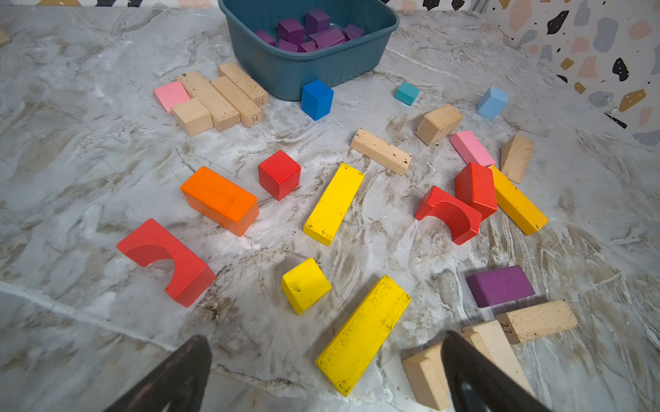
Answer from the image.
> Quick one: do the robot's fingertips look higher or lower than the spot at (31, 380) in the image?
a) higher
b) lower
a
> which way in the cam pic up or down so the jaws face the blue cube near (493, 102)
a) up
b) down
a
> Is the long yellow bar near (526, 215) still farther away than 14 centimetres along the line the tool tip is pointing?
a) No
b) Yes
b
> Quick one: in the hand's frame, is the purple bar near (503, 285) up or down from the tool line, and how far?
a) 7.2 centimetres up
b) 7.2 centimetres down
b
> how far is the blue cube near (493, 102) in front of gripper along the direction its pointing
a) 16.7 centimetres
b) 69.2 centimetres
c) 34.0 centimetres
c
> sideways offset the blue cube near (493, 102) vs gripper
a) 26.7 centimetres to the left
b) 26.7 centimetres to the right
b
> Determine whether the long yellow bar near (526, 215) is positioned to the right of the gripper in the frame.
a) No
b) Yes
b
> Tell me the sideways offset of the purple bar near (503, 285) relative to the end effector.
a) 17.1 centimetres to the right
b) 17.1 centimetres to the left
a
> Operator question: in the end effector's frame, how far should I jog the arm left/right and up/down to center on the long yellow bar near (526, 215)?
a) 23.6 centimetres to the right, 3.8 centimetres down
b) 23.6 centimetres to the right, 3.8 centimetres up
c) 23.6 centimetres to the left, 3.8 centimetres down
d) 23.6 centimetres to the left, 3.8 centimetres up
a
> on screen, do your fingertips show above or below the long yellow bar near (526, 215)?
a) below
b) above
a
